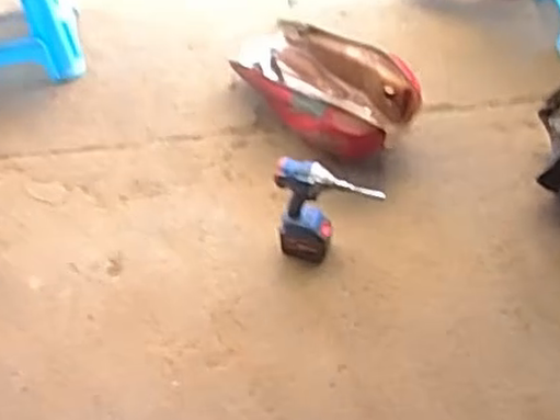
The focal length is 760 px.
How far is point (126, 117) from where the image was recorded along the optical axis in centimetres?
208.5

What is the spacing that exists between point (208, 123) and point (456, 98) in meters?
0.77

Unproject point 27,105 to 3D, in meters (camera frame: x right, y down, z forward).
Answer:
(-0.717, -0.296, 2.181)

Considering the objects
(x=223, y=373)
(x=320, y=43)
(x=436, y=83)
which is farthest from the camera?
(x=436, y=83)

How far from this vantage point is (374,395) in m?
1.63

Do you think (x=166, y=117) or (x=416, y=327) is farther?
(x=166, y=117)

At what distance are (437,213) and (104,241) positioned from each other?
840mm

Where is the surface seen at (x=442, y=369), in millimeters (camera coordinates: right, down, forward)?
(360, 352, 1674)

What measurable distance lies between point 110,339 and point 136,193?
424 millimetres

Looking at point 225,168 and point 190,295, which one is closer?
point 190,295

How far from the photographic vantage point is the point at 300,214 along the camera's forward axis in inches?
68.91

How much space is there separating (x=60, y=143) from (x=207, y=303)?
2.194ft

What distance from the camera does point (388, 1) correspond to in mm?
2341

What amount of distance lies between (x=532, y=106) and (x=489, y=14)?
382 millimetres

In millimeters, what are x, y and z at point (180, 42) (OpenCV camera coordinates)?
(-305, -511, 2354)

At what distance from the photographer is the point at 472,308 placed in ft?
5.75

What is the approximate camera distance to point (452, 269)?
180.1cm

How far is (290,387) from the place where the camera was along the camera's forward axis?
161.4 cm

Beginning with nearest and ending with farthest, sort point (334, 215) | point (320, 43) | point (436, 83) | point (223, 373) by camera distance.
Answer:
point (223, 373) < point (334, 215) < point (320, 43) < point (436, 83)

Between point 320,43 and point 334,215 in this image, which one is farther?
point 320,43

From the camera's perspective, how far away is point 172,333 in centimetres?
169.5

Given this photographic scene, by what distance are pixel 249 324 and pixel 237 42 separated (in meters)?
0.86

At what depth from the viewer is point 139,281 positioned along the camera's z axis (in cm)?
178.4
